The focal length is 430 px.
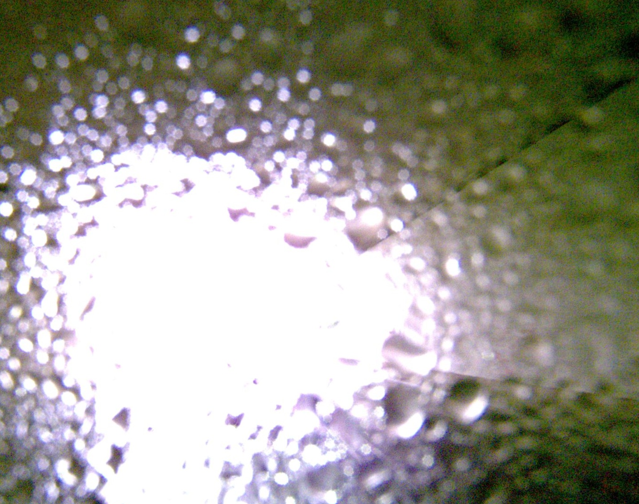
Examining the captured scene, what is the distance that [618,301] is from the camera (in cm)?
971

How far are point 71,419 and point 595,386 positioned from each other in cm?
1084

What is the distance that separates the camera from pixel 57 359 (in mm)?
13380

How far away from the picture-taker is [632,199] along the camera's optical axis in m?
9.78

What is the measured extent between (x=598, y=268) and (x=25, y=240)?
1464 cm

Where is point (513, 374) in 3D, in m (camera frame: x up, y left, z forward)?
(-3.48, -5.16, 12.57)

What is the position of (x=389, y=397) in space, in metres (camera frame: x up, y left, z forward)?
(-3.86, -1.76, 11.35)

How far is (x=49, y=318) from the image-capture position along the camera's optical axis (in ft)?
42.7

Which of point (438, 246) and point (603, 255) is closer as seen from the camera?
point (603, 255)

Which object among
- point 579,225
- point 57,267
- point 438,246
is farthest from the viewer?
point 438,246

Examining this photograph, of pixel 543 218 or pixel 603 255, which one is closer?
pixel 603 255

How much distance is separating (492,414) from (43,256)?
1362 centimetres

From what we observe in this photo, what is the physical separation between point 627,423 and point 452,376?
7794 millimetres

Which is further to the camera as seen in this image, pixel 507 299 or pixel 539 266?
pixel 507 299

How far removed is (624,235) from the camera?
9.82 meters

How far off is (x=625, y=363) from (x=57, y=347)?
614 inches

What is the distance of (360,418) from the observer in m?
8.34

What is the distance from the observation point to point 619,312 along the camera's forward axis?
9.66 metres

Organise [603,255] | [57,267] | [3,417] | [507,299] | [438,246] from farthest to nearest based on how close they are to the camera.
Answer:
[438,246]
[57,267]
[507,299]
[603,255]
[3,417]

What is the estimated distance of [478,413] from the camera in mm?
9108

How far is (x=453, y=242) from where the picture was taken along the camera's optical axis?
16.6 m

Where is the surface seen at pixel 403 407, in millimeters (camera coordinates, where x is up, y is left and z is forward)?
(-3553, -1832, 9733)

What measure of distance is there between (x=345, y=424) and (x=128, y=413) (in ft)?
14.4
